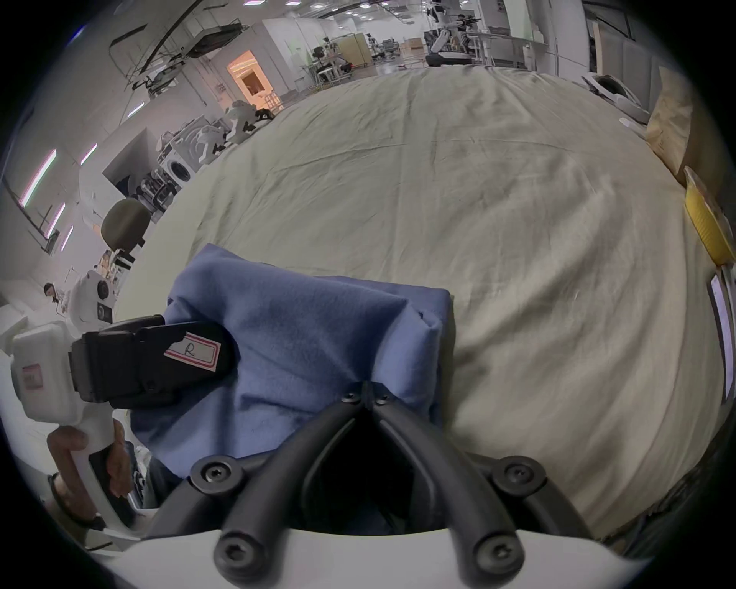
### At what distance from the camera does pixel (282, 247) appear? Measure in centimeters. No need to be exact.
I'd estimate 18 cm.

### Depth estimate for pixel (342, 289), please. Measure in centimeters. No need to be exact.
11 cm, roughly.

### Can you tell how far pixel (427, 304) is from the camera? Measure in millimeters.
About 116 mm from the camera.

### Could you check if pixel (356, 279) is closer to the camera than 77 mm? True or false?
false

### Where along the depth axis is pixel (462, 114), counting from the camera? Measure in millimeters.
Pixel (462, 114) sits about 220 mm away.

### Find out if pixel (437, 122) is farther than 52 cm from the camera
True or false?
false

